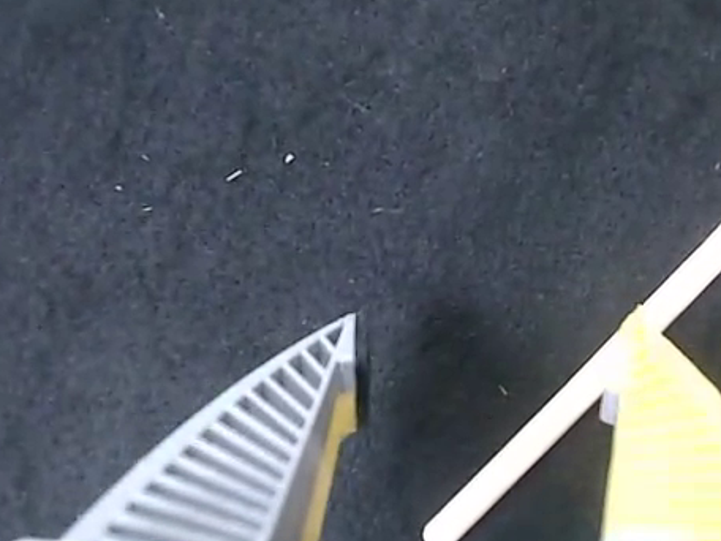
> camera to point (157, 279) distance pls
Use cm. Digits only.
15.0
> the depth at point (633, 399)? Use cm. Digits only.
10.4
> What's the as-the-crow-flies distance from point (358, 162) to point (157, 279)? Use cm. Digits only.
4.8
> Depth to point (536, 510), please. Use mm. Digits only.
133
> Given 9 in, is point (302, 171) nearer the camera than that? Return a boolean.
true
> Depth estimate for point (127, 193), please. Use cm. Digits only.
15.2
